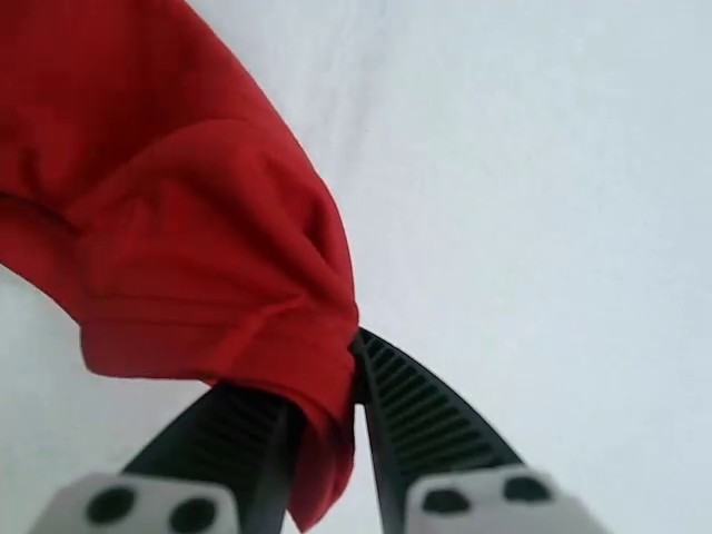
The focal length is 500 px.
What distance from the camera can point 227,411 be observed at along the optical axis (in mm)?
98

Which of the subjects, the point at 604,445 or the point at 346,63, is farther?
the point at 604,445

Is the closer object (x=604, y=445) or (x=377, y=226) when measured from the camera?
(x=377, y=226)

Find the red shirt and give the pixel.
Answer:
(167, 223)

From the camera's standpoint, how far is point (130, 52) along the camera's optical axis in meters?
0.140

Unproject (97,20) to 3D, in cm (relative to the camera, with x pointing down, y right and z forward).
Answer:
(-6.5, -6.8, 13.7)

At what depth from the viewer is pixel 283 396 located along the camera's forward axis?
0.343ft

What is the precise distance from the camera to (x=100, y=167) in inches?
5.68

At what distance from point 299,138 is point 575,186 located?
102 millimetres

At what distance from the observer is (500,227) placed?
0.615ft

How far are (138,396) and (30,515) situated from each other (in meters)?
0.070

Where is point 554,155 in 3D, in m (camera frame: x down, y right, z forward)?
(-0.037, 0.074, 0.182)

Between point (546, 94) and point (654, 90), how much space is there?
4.0 centimetres

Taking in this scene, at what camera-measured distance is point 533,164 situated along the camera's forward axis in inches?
7.16

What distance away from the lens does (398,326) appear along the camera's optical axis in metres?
0.194

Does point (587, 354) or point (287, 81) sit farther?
point (587, 354)

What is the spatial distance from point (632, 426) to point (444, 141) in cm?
15.3

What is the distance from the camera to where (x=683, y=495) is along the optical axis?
9.38 inches
